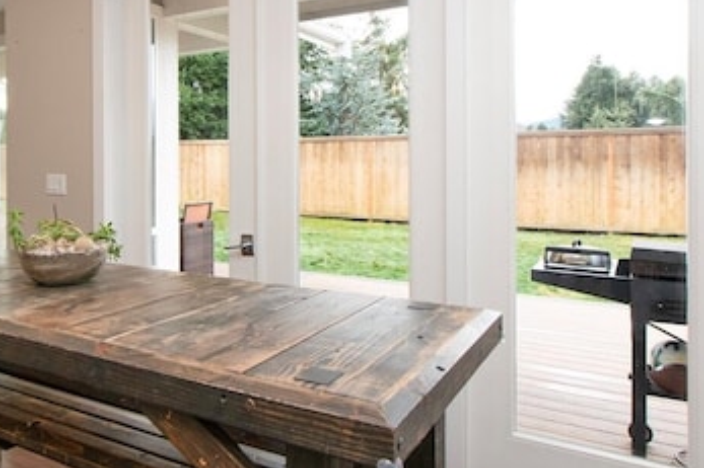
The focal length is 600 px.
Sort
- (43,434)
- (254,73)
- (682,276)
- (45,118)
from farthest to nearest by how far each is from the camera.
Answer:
(45,118) → (254,73) → (682,276) → (43,434)

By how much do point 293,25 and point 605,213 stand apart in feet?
4.55

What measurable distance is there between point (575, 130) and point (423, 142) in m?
0.51

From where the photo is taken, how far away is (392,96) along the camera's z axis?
240cm

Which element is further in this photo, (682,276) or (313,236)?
(313,236)

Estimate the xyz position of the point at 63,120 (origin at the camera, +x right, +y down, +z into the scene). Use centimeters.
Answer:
(-156, -61, 303)

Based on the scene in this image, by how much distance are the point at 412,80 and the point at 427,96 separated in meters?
0.08

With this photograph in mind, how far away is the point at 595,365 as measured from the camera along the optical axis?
2.28m

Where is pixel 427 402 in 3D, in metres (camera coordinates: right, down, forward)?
(0.11, 0.27, 1.03)

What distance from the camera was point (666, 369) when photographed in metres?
2.17

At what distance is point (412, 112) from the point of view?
7.66 feet

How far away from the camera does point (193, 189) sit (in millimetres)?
2843

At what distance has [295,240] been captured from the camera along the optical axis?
2592 millimetres

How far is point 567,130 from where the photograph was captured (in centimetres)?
220

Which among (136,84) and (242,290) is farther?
(136,84)

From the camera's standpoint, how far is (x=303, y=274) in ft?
8.59

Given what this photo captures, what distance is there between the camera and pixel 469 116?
2244 millimetres

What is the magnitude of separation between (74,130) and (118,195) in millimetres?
442

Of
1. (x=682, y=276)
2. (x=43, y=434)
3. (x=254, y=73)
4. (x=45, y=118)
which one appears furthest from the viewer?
(x=45, y=118)

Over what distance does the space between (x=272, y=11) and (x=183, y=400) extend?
1.93 meters

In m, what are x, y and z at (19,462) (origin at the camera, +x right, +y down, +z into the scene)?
(-1.39, 0.95, 2.43)

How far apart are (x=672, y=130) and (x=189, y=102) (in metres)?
1.97

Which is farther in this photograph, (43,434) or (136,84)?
(136,84)
